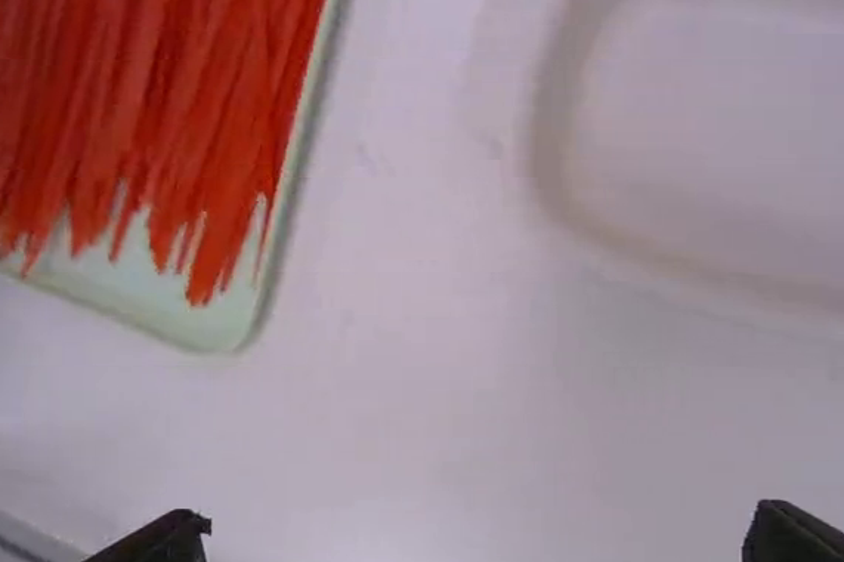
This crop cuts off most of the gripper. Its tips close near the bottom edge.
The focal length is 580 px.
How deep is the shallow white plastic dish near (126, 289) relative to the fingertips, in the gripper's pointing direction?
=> That'd be 9.1 in.
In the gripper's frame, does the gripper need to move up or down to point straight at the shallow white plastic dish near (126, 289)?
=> It's down.
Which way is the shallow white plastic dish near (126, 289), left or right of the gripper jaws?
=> Should be left.
